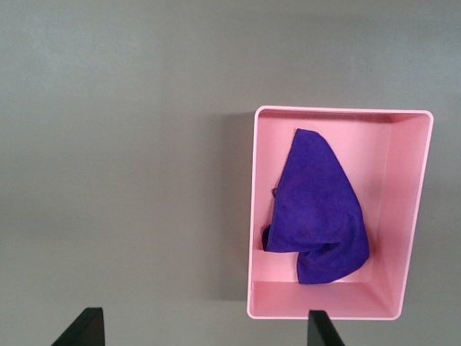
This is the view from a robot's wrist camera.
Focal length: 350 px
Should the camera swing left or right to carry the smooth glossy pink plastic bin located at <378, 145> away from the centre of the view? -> Left
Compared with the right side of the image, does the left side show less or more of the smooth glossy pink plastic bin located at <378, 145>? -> Less
